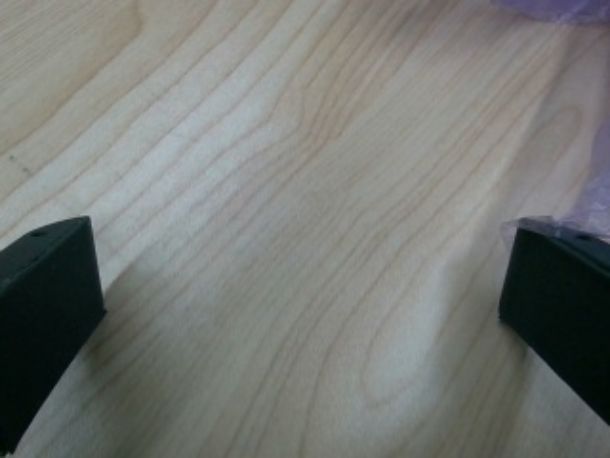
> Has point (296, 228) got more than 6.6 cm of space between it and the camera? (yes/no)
Yes
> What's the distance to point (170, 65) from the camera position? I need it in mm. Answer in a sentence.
Looking through the camera, point (170, 65) is about 125 mm away.
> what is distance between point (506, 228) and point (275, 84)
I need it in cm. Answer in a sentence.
Point (506, 228) and point (275, 84) sit about 7.6 cm from each other.
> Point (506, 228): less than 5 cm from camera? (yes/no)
No
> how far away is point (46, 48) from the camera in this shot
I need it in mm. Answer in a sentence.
Seen from the camera, point (46, 48) lies at a depth of 124 mm.
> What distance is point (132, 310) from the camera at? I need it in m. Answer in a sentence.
From the viewpoint of this photo, point (132, 310) is 0.095 m away.
